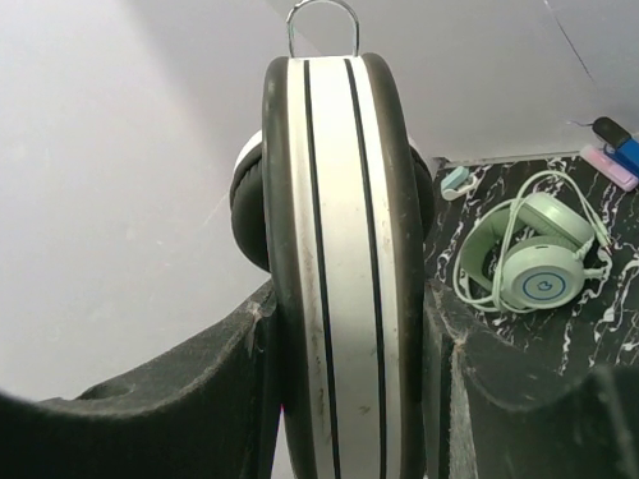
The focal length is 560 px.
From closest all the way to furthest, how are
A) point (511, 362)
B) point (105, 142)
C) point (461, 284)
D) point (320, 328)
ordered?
point (511, 362) → point (320, 328) → point (105, 142) → point (461, 284)

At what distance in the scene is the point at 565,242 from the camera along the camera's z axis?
0.652m

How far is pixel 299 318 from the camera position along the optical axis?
126mm

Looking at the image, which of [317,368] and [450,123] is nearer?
[317,368]

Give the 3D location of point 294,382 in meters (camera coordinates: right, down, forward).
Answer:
(-0.005, 0.032, 0.128)

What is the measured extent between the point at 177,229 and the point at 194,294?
9.8 centimetres

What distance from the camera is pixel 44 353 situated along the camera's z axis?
28.69 inches

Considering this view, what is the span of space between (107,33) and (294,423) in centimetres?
76.3

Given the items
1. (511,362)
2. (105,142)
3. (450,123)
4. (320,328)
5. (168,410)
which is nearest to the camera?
(168,410)

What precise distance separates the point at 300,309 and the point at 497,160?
2.912 ft

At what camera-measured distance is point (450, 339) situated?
9.5cm

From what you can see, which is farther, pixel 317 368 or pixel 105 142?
pixel 105 142

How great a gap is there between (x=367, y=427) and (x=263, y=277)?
2.531 feet

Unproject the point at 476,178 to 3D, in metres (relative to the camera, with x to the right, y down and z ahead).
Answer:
(0.279, -0.109, 0.957)

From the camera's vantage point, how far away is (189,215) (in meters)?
0.829

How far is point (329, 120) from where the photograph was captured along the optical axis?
0.132 metres

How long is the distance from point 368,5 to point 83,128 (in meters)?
0.427

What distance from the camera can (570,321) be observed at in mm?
668

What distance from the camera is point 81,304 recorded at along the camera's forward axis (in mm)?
751

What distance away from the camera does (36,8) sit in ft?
2.366

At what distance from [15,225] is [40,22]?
0.838 feet

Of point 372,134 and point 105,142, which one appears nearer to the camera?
point 372,134

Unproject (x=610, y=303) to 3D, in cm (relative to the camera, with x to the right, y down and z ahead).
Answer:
(35.5, 7.9, 64.1)
